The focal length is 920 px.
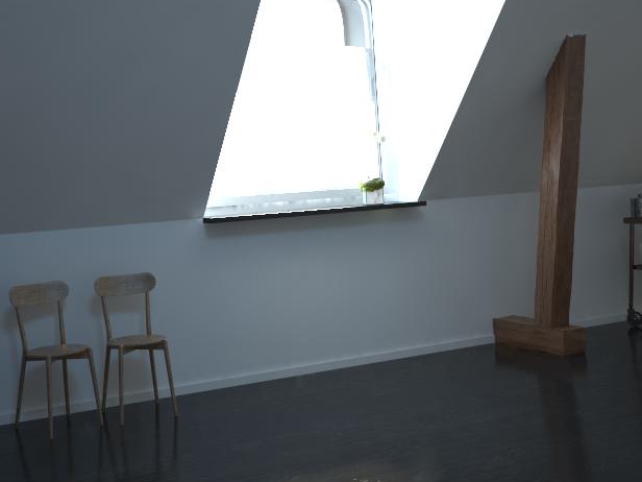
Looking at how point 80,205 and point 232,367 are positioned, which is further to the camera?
point 232,367

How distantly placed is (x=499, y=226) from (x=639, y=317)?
1.18 metres

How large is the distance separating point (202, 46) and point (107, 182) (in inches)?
34.5

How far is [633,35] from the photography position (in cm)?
558

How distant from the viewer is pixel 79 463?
3900mm

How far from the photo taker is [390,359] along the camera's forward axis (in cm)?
573

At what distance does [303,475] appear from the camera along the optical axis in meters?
3.63

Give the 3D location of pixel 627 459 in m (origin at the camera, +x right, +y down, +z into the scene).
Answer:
(1.16, 0.82, 3.65)

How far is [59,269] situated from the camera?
15.5 ft

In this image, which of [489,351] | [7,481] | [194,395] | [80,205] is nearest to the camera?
[7,481]

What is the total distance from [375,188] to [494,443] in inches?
81.6

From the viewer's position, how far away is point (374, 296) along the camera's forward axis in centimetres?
568

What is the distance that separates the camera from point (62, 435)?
4353mm

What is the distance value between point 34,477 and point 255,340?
1783 millimetres

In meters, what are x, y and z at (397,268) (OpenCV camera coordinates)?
(0.47, 0.17, 5.75)

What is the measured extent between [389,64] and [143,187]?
193 cm

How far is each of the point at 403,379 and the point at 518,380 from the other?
610 millimetres

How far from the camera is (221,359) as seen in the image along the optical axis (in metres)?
5.19

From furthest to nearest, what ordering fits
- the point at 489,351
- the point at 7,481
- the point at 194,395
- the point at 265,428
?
the point at 489,351, the point at 194,395, the point at 265,428, the point at 7,481

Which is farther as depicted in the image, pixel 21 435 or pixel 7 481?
pixel 21 435

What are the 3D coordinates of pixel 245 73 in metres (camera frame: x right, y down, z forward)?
(-1.78, -3.94, 21.52)

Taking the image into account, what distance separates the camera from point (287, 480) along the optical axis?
3.58m

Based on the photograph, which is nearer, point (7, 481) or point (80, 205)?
point (7, 481)
